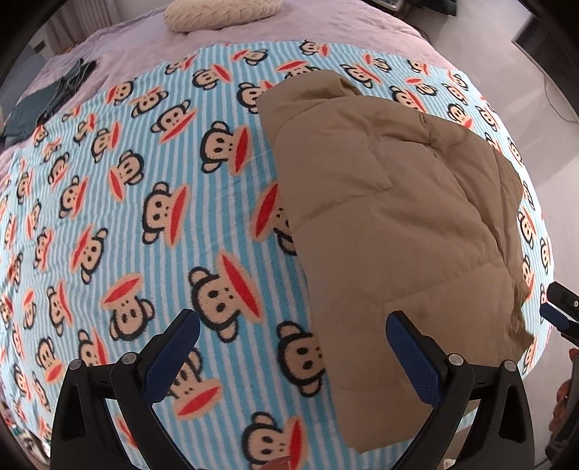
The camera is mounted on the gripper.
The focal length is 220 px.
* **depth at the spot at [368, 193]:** 5.4 in
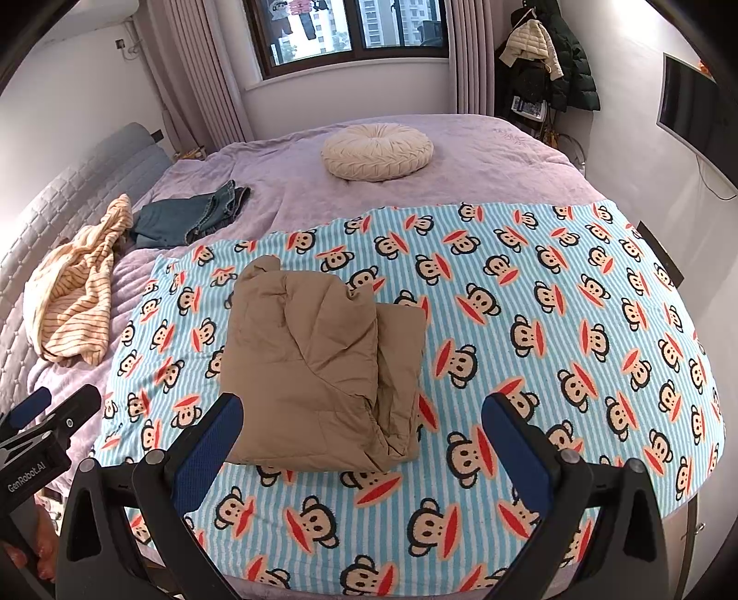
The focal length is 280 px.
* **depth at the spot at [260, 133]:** 62.8 in
